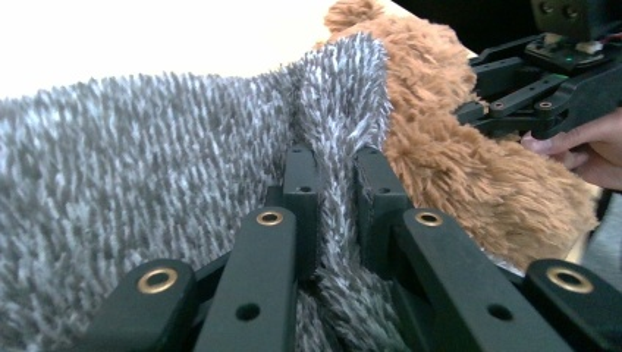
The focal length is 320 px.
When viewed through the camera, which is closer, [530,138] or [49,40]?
[530,138]

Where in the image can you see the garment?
(148, 182)

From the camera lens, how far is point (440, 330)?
0.181 feet

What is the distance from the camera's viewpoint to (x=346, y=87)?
0.123 metres

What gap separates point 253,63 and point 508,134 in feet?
0.759

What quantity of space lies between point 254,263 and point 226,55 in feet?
0.964

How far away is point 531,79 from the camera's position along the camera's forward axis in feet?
0.683

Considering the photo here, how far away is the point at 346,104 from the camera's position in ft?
0.397

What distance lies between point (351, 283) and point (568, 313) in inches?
1.77

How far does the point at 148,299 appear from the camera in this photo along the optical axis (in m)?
0.057

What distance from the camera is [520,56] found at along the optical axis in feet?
0.734

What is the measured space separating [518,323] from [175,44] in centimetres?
33.5

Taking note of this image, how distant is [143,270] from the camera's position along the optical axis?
64mm

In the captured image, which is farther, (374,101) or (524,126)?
(524,126)

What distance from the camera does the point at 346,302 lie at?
81 millimetres

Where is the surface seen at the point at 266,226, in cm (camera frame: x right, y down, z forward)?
(-1.0, 1.2, 7.3)

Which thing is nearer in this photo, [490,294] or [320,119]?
[490,294]

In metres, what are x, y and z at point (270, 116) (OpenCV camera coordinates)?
(-0.018, -0.027, 0.143)
